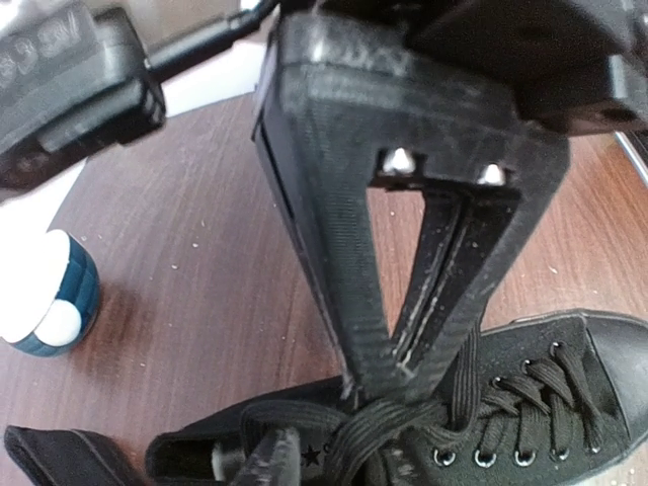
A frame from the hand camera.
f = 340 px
To aim the arm at the shoe at (561,414), jog it 3.5 inches to the right and 0.5 inches down.
Projected onto the approach axis, the distance from the fingertips to the shoe at (561,414) comes to 0.2 inches.
